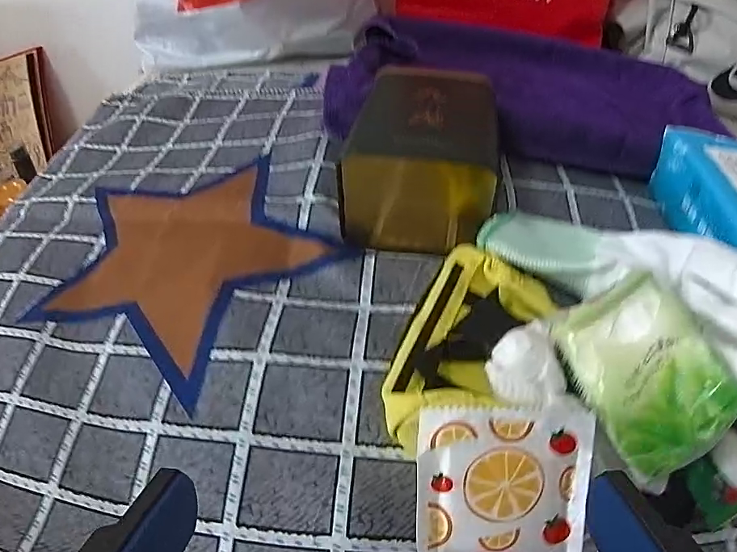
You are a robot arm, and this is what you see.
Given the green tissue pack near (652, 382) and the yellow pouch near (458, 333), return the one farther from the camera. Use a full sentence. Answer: Checking the green tissue pack near (652, 382) against the yellow pouch near (458, 333), the farther from the camera turns out to be the yellow pouch.
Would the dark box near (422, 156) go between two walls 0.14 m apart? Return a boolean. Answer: true
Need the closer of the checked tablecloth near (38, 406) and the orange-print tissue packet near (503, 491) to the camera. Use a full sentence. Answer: Comparing the checked tablecloth near (38, 406) with the orange-print tissue packet near (503, 491), the nearer to the camera is the orange-print tissue packet.
